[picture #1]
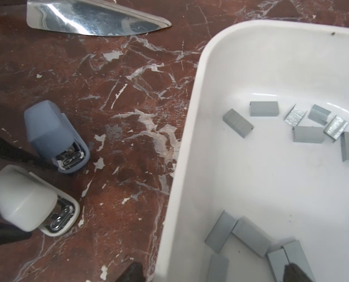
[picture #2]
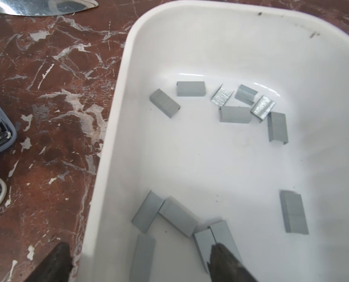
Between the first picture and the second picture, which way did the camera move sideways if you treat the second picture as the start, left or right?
Left
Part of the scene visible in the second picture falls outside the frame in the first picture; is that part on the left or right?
Right
